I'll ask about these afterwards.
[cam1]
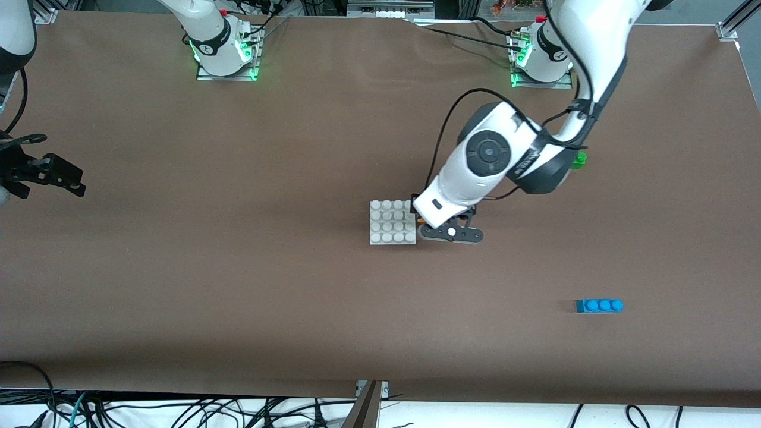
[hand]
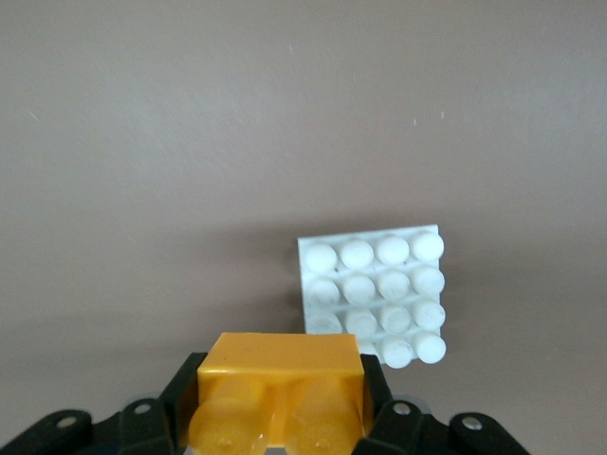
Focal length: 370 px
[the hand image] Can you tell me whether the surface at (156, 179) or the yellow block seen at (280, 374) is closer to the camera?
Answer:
The yellow block seen at (280, 374).
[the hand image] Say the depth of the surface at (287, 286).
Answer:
0.334 m.
